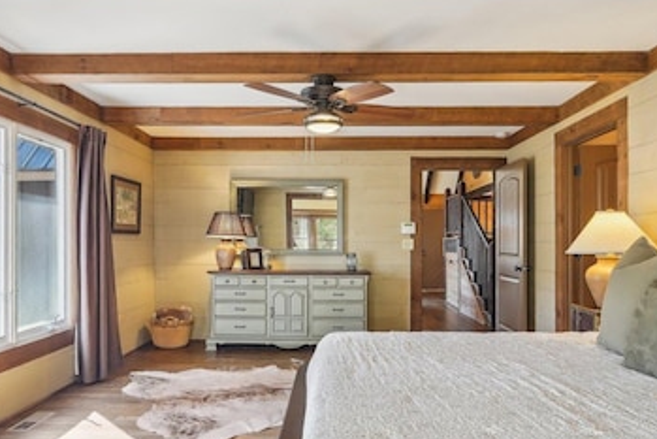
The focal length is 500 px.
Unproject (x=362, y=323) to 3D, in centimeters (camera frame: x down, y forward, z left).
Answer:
(112, 538, -36)

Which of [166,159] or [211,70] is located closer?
[211,70]

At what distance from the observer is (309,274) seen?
540 cm

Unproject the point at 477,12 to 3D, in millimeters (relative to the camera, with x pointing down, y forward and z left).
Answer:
(-1102, 2746, -793)

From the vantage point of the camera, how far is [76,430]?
3.06 meters

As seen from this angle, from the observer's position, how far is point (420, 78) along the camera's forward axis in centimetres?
344

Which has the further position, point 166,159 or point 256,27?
point 166,159

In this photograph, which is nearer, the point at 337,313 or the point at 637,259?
the point at 637,259

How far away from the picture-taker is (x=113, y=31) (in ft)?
9.82

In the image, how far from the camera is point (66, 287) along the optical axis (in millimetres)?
4142

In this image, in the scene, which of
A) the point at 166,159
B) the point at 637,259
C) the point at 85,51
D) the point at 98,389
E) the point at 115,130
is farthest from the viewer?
the point at 166,159

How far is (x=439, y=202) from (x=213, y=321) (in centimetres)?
672

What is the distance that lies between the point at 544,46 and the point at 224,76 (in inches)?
81.7

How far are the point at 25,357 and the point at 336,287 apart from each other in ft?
9.67

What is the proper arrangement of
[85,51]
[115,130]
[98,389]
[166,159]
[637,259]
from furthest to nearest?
[166,159], [115,130], [98,389], [85,51], [637,259]

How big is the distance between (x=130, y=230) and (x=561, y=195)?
13.9 feet

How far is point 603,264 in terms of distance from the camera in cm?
328

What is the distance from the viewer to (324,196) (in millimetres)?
5968

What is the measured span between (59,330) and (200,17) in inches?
106

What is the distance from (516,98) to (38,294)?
4.27 m

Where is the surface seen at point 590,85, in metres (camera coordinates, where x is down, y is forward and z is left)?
(-1.04, 4.03, -2.05)

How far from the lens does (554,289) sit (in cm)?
458

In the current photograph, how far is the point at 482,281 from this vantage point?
24.7ft
